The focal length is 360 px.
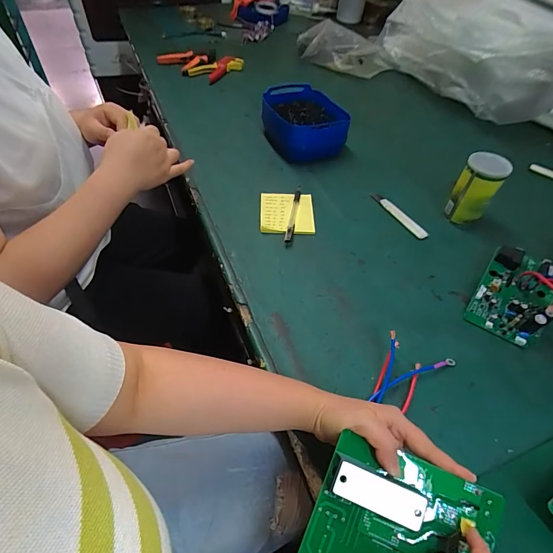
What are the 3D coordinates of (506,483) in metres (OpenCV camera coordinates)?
(0.252, 0.228, 0.390)

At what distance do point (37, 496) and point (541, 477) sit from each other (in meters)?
0.484

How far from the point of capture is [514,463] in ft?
1.323

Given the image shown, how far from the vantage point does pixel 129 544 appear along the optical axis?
0.197 meters

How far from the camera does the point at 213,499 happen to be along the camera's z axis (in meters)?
0.413

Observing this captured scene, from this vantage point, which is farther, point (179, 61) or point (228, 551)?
point (179, 61)

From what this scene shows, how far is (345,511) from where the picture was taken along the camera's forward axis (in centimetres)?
31.6

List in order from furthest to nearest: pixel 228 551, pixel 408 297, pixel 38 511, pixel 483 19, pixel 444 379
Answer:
pixel 483 19, pixel 408 297, pixel 444 379, pixel 228 551, pixel 38 511

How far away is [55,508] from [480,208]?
27.40 inches

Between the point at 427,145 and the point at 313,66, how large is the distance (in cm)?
44.6

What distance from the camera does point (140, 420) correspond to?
335 millimetres

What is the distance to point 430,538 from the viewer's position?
0.314m

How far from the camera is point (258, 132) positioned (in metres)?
0.867

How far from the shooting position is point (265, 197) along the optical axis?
68.6 centimetres

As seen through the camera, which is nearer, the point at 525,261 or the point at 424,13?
the point at 525,261

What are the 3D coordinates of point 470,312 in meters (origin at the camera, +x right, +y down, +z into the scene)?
(0.287, 0.054, 0.536)

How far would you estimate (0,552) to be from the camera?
147 millimetres

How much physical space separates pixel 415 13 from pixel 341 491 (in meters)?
1.169

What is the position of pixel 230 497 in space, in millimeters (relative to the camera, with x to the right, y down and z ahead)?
(-55, 264, 414)

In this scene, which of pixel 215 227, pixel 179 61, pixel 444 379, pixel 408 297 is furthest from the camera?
pixel 179 61

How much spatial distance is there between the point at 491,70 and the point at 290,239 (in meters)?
0.655

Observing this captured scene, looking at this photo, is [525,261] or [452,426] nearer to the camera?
[452,426]

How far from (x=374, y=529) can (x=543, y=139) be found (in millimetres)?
936
